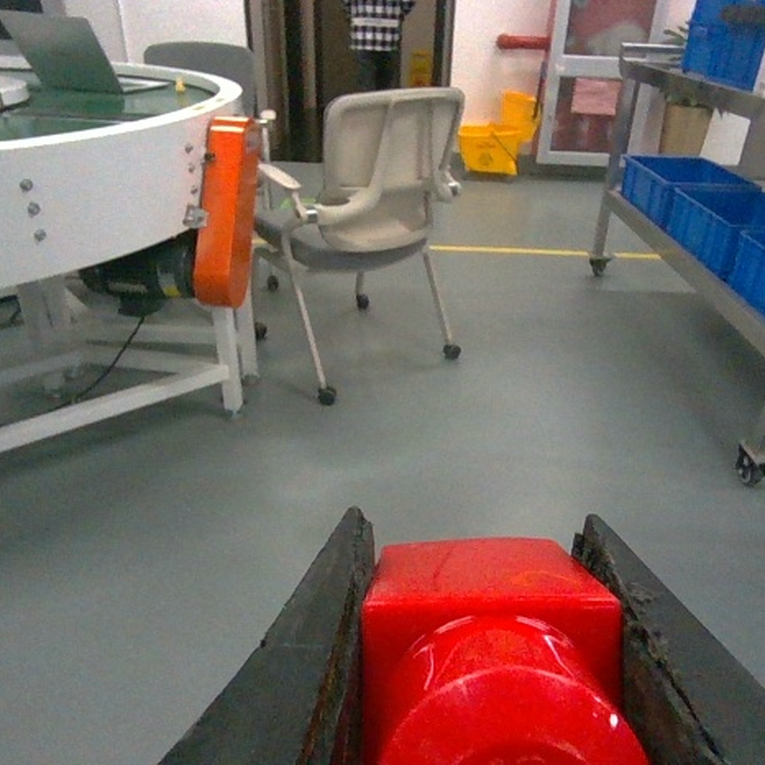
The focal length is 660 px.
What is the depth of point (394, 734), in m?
0.066
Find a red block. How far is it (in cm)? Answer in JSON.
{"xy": [486, 642], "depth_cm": 7.2}
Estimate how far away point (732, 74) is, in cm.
206.2
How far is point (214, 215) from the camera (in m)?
1.499
